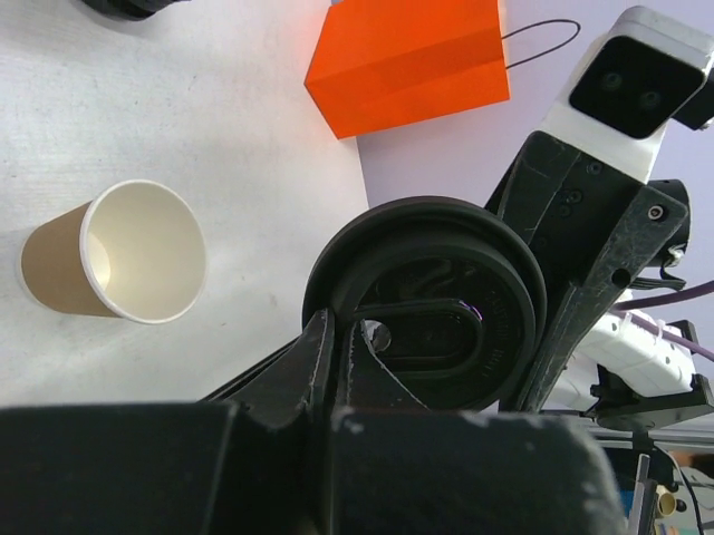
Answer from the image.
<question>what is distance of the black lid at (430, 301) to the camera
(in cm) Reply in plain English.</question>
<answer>It's about 14.4cm away.</answer>
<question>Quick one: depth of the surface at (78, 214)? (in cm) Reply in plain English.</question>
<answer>Maybe 24.1cm.</answer>
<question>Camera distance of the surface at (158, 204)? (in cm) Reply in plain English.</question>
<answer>I'd estimate 28.5cm.</answer>
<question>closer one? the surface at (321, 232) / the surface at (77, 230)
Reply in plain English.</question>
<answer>Closer: the surface at (77, 230)</answer>
